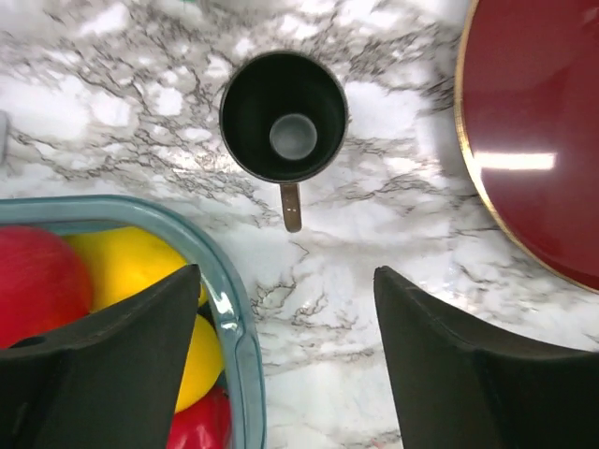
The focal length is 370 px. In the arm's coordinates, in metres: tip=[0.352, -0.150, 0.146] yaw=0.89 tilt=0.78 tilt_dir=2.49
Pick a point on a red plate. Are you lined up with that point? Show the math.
Red plate: at (533, 140)
Going straight down, the gripper lands at: (299, 237)
Offset right in the image ≈ 0.170 m
Offset up in the image ≈ 0.071 m
Image right, in the arm's axes = (cos(yaw), sin(yaw)) = (cos(0.89), sin(0.89)) = (0.629, 0.777)
Image up, in the arm's axes = (-sin(yaw), cos(yaw)) = (-0.777, 0.629)
Move = offset right × image right + offset up × image up = 0.170 × (0.629, 0.777) + 0.071 × (-0.777, 0.629) = (0.052, 0.177) m
Target = tip + move = (0.352, -0.150) + (0.052, 0.177) = (0.404, 0.027) m
Length of the move = √(0.052² + 0.177²) = 0.184 m
Lined up (within 0.02 m)? 0.184 ≥ 0.02, so no
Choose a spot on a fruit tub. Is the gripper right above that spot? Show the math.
Fruit tub: at (235, 310)
Going straight down, the gripper lands at: (299, 237)
Offset right in the image ≈ -0.033 m
Offset up in the image ≈ -0.032 m
Image right, in the arm's axes = (cos(yaw), sin(yaw)) = (cos(0.89), sin(0.89)) = (0.629, 0.777)
Image up, in the arm's axes = (-sin(yaw), cos(yaw)) = (-0.777, 0.629)
Move = offset right × image right + offset up × image up = -0.033 × (0.629, 0.777) + (-0.032) × (-0.777, 0.629) = (0.004, -0.046) m
Target = tip + move = (0.352, -0.150) + (0.004, -0.046) = (0.356, -0.196) m
Length of the move = √(0.004² + (-0.046)²) = 0.046 m
Lined up (within 0.02 m)? 0.046 ≥ 0.02, so no
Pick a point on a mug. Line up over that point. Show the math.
Mug: at (283, 116)
Going straight down, the gripper lands at: (299, 237)
Offset right in the image ≈ -0.011 m
Offset up in the image ≈ 0.088 m
Image right, in the arm's axes = (cos(yaw), sin(yaw)) = (cos(0.89), sin(0.89)) = (0.629, 0.777)
Image up, in the arm's axes = (-sin(yaw), cos(yaw)) = (-0.777, 0.629)
Move = offset right × image right + offset up × image up = -0.011 × (0.629, 0.777) + 0.088 × (-0.777, 0.629) = (-0.075, 0.047) m
Target = tip + move = (0.352, -0.150) + (-0.075, 0.047) = (0.277, -0.103) m
Length of the move = √((-0.075)² + 0.047²) = 0.089 m
Lined up to begin with (within 0.02 m)? 0.089 ≥ 0.02, so no
